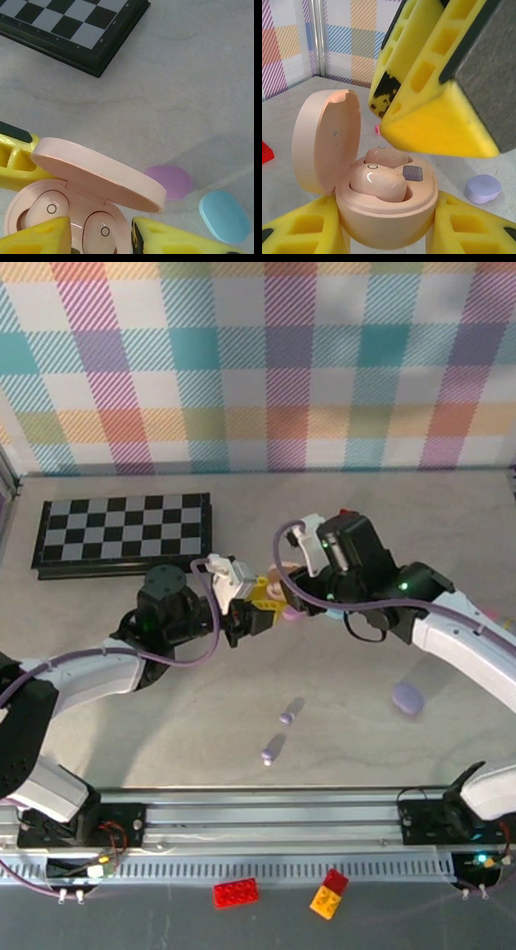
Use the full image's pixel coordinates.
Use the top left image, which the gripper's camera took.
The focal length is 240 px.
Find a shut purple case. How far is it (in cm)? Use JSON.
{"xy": [173, 180], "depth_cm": 28.9}
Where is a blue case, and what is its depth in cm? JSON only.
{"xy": [225, 215], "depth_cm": 26.7}
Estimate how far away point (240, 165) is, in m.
0.308
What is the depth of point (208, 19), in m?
0.401
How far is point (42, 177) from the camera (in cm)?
11.5
